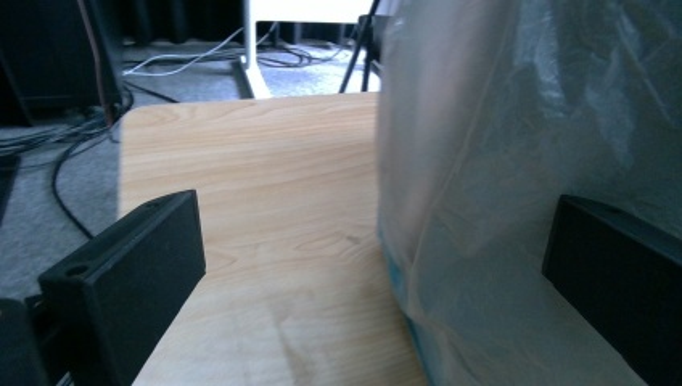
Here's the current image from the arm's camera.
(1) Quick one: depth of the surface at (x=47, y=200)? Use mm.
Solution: Its depth is about 967 millimeters.
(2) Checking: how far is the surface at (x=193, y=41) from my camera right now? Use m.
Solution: 1.756 meters.
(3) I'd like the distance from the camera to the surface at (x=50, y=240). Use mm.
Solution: Somewhere near 882 millimeters.
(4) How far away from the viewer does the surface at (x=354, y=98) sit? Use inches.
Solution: Looks like 15.4 inches.
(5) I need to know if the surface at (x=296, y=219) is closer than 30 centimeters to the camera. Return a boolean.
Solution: true
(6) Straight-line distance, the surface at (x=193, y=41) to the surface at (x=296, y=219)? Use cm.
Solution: Just about 184.5 centimeters.
